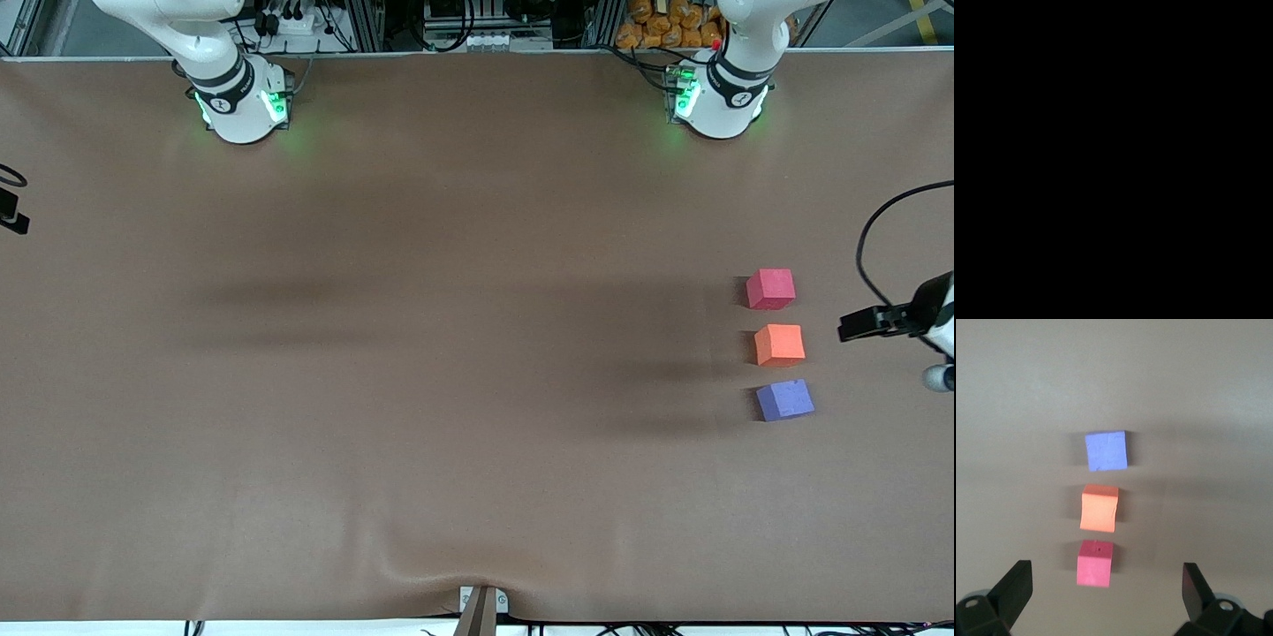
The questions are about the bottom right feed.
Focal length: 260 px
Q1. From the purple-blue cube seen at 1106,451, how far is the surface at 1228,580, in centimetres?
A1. A string stretched from the purple-blue cube seen at 1106,451 to the surface at 1228,580 would measure 37.7 centimetres.

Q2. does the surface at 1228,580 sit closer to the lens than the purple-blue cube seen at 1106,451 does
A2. No

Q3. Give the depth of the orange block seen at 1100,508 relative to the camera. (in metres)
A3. The depth of the orange block seen at 1100,508 is 0.432 metres.

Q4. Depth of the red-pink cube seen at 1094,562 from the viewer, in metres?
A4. The z-distance from the camera to the red-pink cube seen at 1094,562 is 0.456 metres.

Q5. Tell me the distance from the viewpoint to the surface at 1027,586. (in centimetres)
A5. The depth of the surface at 1027,586 is 14.6 centimetres.

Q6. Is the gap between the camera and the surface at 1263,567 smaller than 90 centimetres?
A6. Yes

